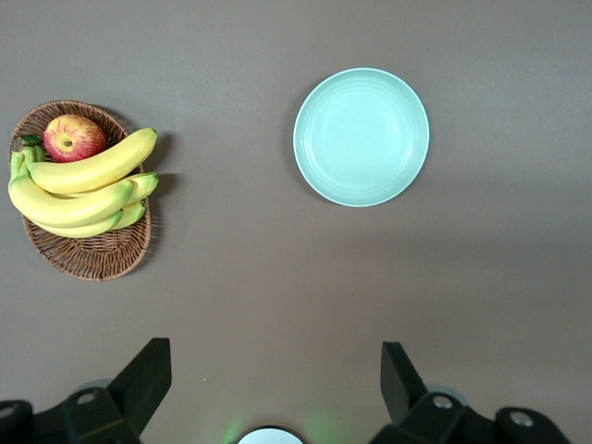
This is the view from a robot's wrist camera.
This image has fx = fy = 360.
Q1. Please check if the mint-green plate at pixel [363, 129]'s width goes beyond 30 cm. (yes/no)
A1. no

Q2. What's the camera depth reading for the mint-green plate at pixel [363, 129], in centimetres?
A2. 53.8 cm

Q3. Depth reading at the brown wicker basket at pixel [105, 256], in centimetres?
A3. 59.3 cm

